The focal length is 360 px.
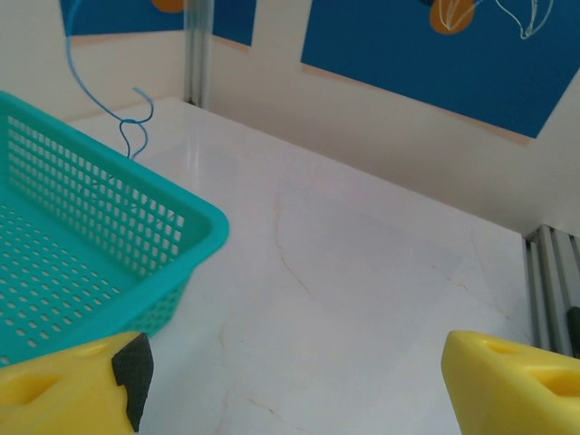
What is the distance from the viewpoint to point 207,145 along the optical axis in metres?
0.59

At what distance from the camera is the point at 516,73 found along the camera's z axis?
514mm

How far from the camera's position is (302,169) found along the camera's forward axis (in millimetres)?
584

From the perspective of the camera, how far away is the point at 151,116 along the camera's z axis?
0.64 meters

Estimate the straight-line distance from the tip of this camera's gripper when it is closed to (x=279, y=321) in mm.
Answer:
245

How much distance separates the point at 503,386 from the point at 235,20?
76.3cm

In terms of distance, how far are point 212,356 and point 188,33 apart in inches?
26.05

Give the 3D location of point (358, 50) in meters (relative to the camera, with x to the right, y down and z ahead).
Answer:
(0.116, -0.284, 0.604)

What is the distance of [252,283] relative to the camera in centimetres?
36.2

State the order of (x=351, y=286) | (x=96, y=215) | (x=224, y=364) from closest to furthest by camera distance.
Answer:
(x=224, y=364) → (x=96, y=215) → (x=351, y=286)

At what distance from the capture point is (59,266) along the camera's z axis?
32.9 centimetres

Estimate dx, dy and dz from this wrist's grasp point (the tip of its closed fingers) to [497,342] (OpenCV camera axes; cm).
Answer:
(4.7, -0.6, -1.1)

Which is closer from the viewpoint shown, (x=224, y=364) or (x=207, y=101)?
(x=224, y=364)

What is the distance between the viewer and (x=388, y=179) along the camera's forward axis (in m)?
0.68

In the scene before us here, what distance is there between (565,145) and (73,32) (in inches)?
29.47

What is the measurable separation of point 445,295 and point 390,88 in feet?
1.22

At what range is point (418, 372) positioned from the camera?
0.31 m

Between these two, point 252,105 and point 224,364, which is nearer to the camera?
point 224,364

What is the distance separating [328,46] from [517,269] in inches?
18.32

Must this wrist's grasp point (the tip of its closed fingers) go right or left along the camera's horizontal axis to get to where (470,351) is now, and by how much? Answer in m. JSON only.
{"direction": "right", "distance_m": 0.039}

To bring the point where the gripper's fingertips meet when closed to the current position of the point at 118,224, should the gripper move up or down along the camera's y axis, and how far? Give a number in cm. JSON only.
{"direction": "up", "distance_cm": 2.8}

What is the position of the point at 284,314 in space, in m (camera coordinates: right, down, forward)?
(-0.006, 0.092, 0.338)

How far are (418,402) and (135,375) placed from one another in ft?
0.89

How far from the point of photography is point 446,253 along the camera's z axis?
46.8 cm

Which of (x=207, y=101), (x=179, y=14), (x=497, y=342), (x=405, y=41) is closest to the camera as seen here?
(x=497, y=342)

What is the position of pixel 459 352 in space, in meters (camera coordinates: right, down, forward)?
(0.041, 0.033, 0.085)

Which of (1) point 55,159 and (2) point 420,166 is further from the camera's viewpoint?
(2) point 420,166
